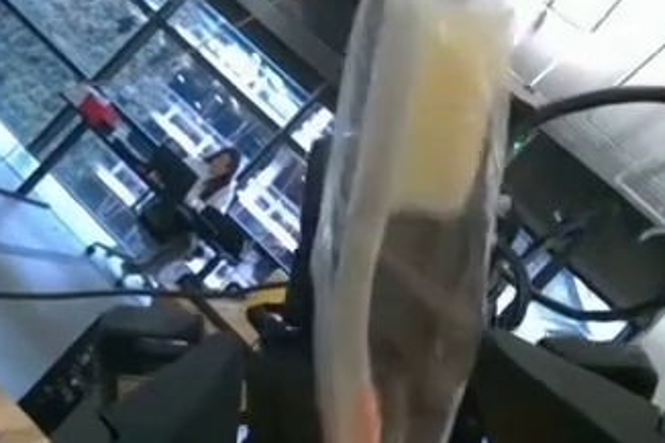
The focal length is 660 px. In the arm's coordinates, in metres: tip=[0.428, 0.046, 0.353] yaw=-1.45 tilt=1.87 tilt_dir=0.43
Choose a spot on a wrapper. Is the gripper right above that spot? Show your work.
Wrapper: at (413, 180)
Where the gripper would land: (345, 368)
Error right in the image ≈ -0.013 m, after correcting for the viewing angle (in raw pixels, the point is right of the landing spot)
Error up in the image ≈ -0.018 m, after correcting for the viewing angle (in raw pixels, the point is above the landing spot)
Image right, in the arm's axes = (cos(yaw), sin(yaw)) = (cos(-1.45), sin(-1.45)) = (0.121, -0.993)
Image up, in the arm's axes = (-sin(yaw), cos(yaw)) = (0.993, 0.121)
Move = error right · image right + error up · image up = -0.013 · (0.121, -0.993) + (-0.018) · (0.993, 0.121) = (-0.019, 0.011) m
Goal = tip + move = (0.428, 0.046) + (-0.019, 0.011) = (0.409, 0.057) m
Length of the move = √((-0.019)² + 0.011²) = 0.022 m
Lined up (within 0.02 m)? 0.022 ≥ 0.02, so no
